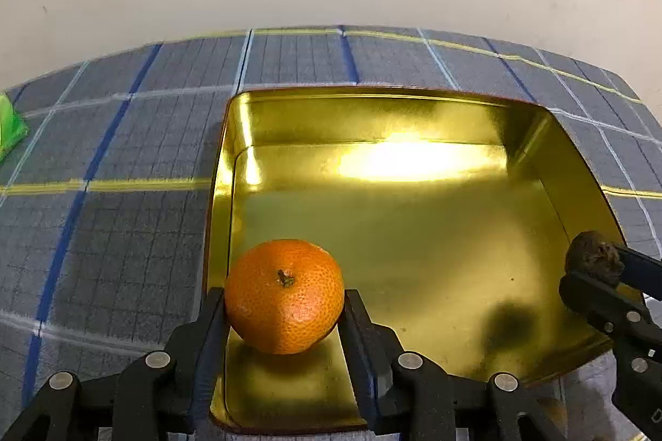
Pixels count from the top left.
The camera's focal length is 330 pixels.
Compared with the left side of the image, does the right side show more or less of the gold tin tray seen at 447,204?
More.
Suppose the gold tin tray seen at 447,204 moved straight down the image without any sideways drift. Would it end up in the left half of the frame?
No.
